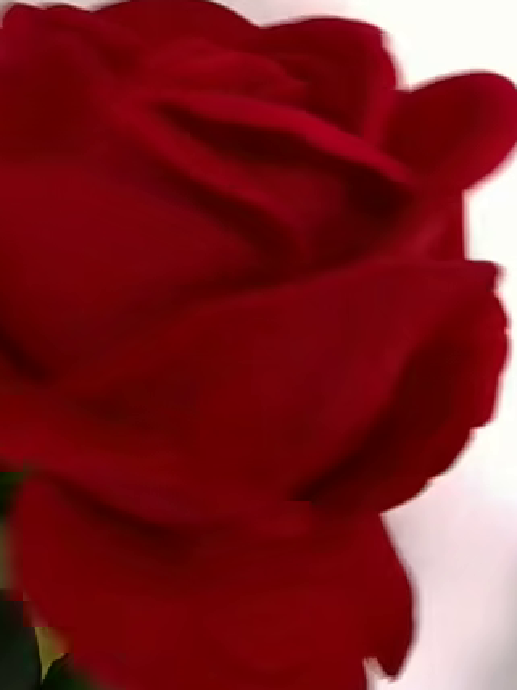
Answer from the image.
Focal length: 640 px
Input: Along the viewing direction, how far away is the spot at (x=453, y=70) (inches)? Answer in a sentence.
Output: From where the picture was taken, the spot at (x=453, y=70) is about 4.2 in away.
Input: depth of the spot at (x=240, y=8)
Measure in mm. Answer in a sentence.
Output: From the viewpoint of this photo, the spot at (x=240, y=8) is 101 mm away.
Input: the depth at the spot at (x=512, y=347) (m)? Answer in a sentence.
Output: The distance between the lens and the spot at (x=512, y=347) is 0.123 m.
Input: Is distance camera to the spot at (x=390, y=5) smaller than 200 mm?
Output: yes
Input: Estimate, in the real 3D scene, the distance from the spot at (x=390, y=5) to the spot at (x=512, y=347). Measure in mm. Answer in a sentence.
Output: The spot at (x=390, y=5) and the spot at (x=512, y=347) are 68 mm apart.
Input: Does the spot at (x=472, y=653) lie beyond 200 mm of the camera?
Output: no
